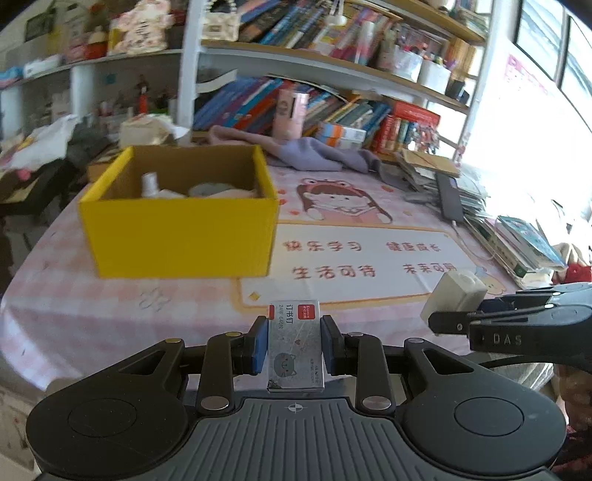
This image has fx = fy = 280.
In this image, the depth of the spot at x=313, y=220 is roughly 20.6 inches.
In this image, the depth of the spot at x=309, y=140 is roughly 28.1 inches.
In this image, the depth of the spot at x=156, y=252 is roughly 12.0 inches.
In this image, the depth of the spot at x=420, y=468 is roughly 1.5 inches.
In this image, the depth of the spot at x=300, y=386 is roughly 4.7 inches.
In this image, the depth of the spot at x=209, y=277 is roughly 13.8 inches.
